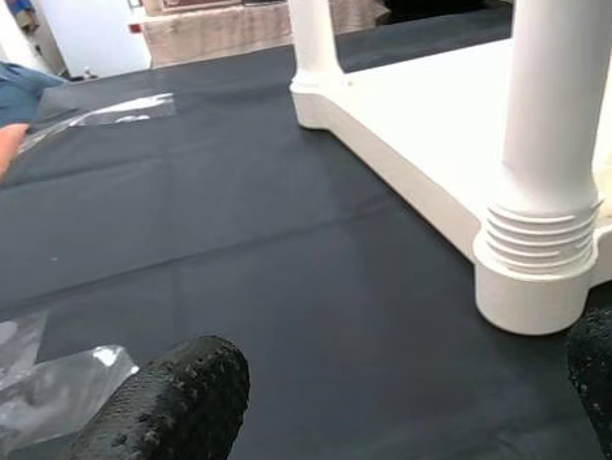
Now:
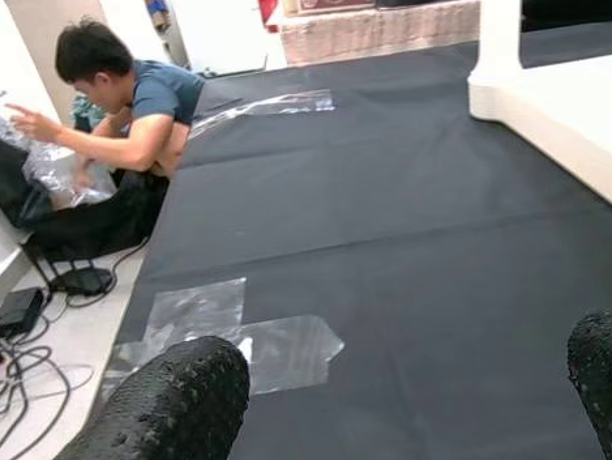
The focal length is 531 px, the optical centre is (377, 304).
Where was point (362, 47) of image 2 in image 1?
[234, 45]
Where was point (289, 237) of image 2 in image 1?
[104, 260]
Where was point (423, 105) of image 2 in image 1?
[270, 106]
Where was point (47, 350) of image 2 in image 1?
out of view
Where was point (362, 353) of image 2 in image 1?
hidden
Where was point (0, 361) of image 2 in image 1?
out of view
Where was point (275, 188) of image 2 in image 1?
[100, 206]
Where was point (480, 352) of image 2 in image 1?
[280, 368]
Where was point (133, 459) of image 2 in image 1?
on the gripper
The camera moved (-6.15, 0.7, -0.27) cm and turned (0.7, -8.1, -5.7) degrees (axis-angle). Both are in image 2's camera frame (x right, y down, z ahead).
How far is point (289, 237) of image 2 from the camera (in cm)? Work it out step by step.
Match in image 1: (104, 260)
Lens distortion: small
With the camera's turn undone = (104, 260) rotated by (-0.7, 8.1, 5.7) degrees = (198, 247)
Shift in x = 198 - 289 = -91 px
Pixels from centre = 198 - 377 = -179 px
Depth = (focal length * move right - pixels from centre * move ahead) / shift = (531 * (-6.15) - (-179) * (-0.27)) / (-91) = (-3265.65 - 48.33) / (-91) = -3313.98 / (-91) = 36.4 cm
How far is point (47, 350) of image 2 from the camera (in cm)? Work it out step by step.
Match in image 1: out of view, so can't triangulate
Depth by eye ~ 140.9 cm
